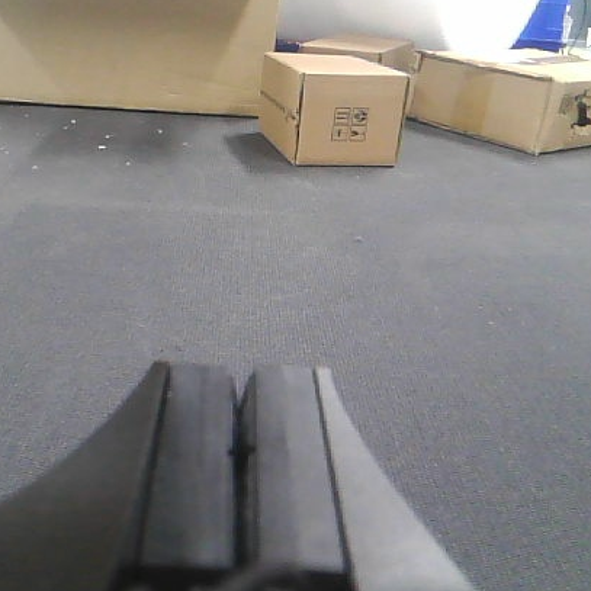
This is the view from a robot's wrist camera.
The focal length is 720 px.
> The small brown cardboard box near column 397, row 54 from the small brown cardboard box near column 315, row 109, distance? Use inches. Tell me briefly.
Estimated: 12.1 in.
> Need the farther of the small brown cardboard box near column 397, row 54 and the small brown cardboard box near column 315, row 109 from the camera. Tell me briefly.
Probably the small brown cardboard box near column 397, row 54.
